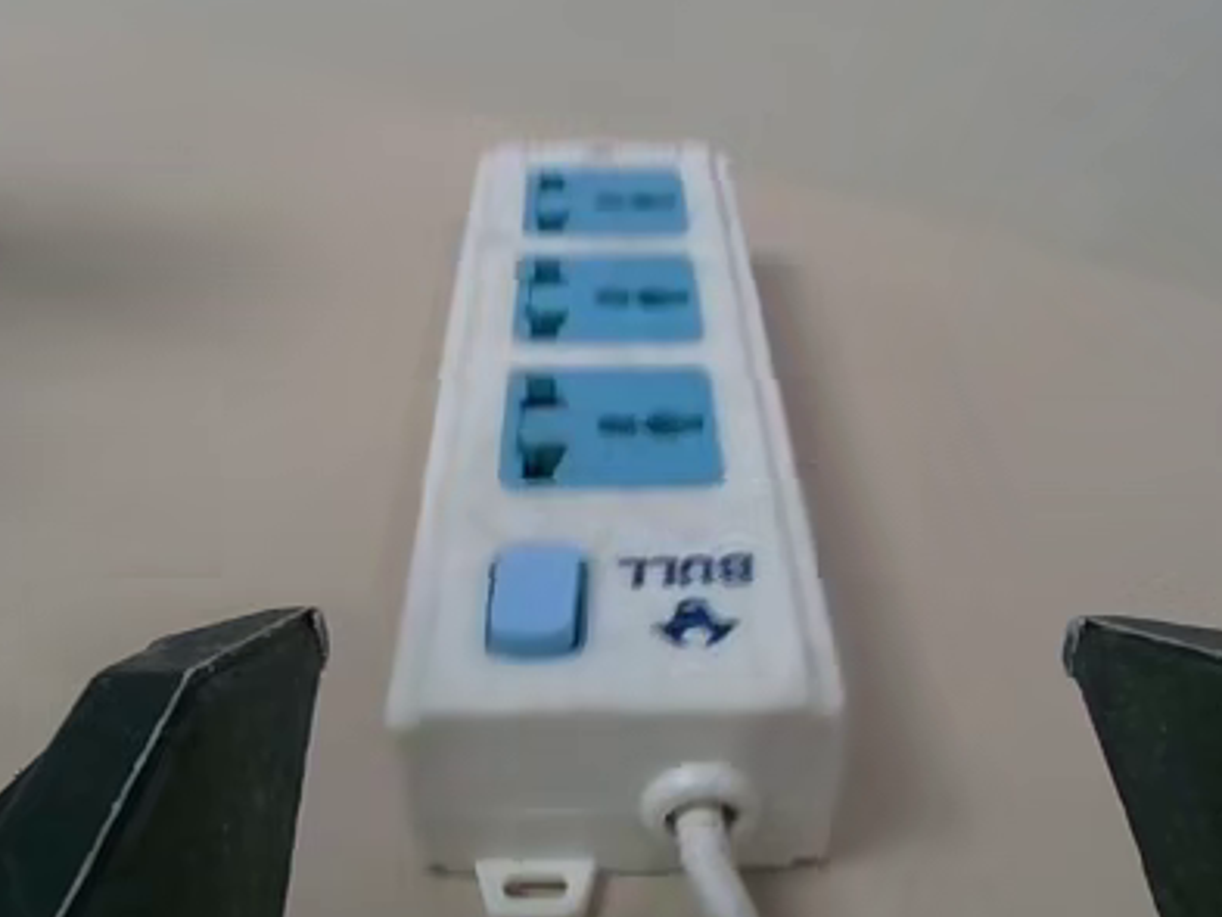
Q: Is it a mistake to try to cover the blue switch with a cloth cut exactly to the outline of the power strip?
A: No
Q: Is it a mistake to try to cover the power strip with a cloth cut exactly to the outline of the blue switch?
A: Yes
